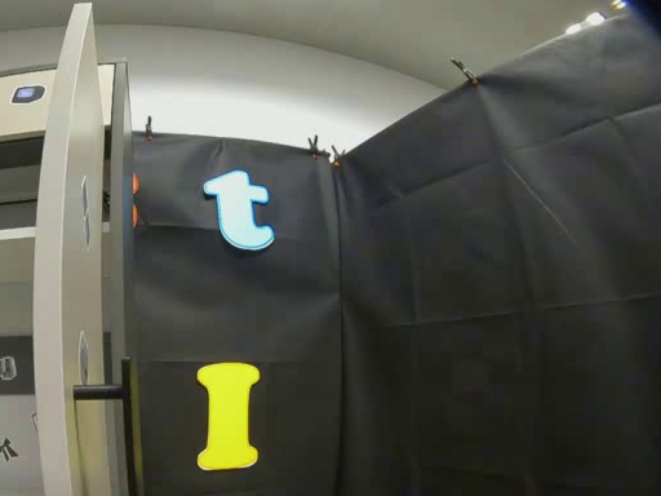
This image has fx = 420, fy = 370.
The spot at pixel (177, 51) is how far from the camera?
[1] 767 mm
[2] 1674 mm
[3] 161 mm
[4] 351 mm
[2]

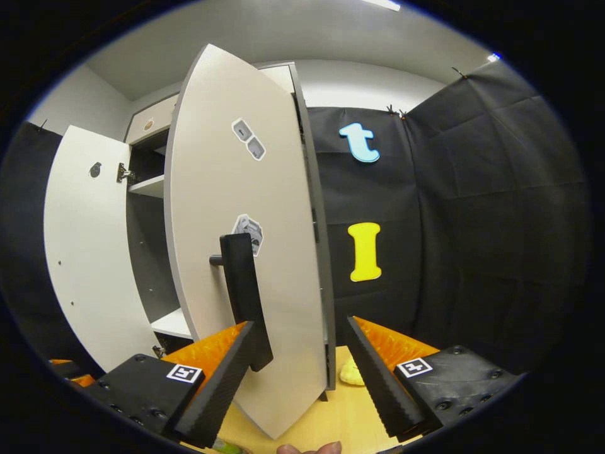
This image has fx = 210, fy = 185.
The spot at pixel (456, 253) is how far from the camera?
[1] 756 mm
[2] 1334 mm
[3] 429 mm
[1]

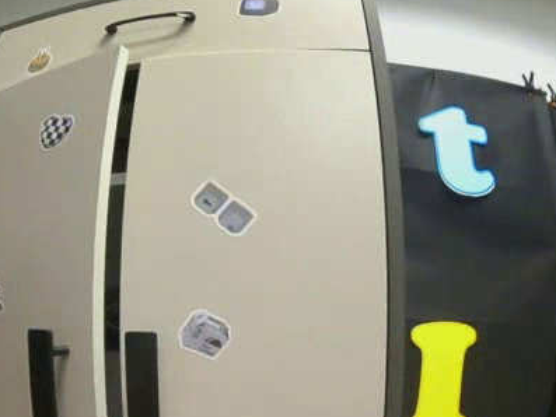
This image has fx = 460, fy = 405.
The spot at pixel (444, 304) is how far from the camera?
[1] 1752 mm
[2] 1014 mm
[2]

